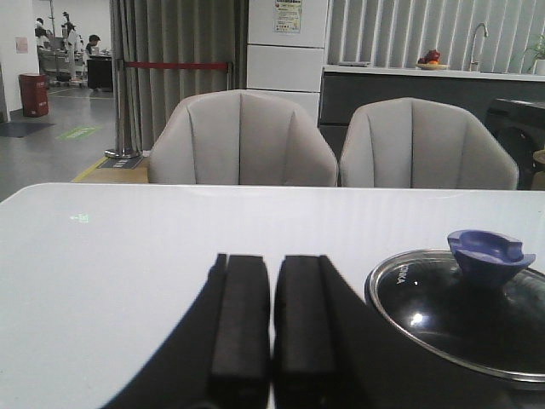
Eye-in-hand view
In this image, the depth of the spot at (432, 151) is roughly 1198 millimeters.
Seen from the camera, of the spot at (169, 135) and the spot at (75, 350) the further one is the spot at (169, 135).
Along the camera's viewing axis, the spot at (2, 289) is 475 millimeters out.
In this image, the depth of the spot at (321, 149) is roughly 1099 millimeters.
Judging by eye, the spot at (429, 123) is 1205 millimeters from the camera.
